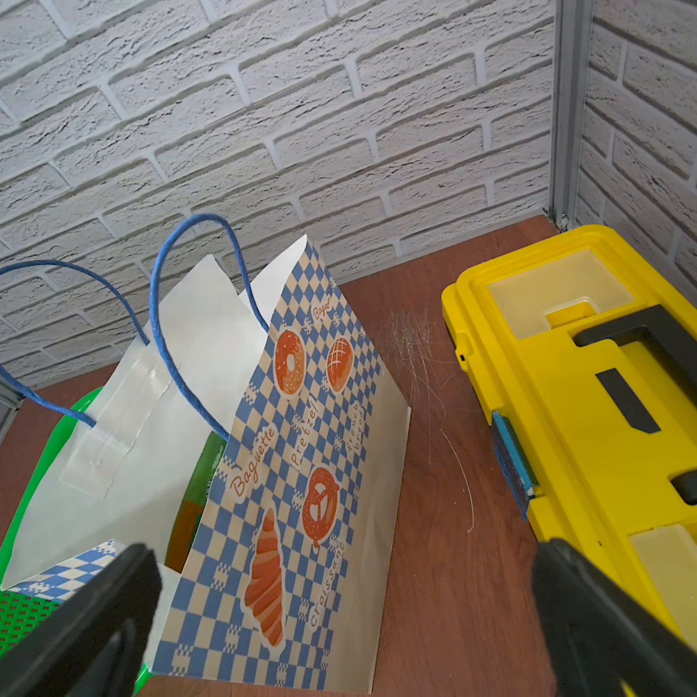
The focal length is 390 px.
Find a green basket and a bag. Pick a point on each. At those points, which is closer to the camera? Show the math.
Green basket: at (5, 613), depth ≈ 48.3 cm
Bag: at (276, 492), depth ≈ 26.6 cm
Compare the depths: 26.6 < 48.3
Closer: bag
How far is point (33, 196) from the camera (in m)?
0.605
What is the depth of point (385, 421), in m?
0.435
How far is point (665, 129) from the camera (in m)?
0.409
